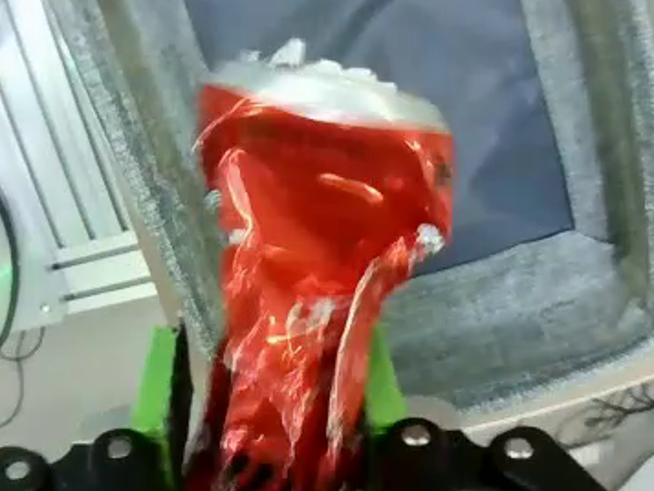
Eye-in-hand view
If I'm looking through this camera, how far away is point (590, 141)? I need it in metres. Roughly 0.328 metres.
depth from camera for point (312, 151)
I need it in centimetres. Maybe 11.6 centimetres.
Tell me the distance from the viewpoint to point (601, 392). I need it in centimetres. 40.8 centimetres from the camera.
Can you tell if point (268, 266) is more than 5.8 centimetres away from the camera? yep
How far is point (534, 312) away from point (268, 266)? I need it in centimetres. Around 26.9 centimetres, point to point.
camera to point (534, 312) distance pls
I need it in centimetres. That's 35.3 centimetres.
